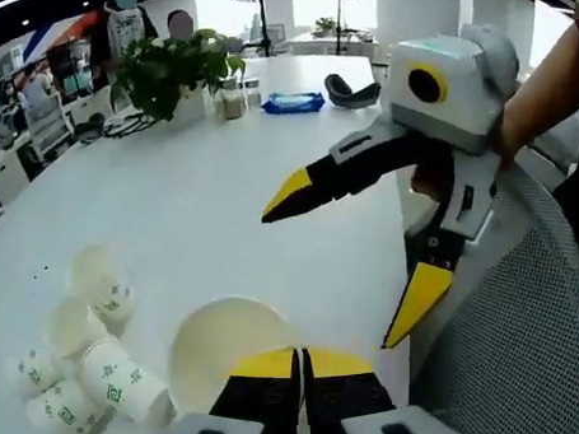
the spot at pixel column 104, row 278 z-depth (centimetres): 24.1
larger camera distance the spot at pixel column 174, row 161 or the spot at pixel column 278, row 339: spot at pixel column 174, row 161
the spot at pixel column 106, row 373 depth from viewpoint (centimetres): 16.8
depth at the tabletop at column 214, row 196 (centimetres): 45.5
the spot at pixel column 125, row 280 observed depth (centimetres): 28.4
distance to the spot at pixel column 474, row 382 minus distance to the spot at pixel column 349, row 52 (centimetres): -261.0
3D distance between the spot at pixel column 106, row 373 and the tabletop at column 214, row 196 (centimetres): 33.7
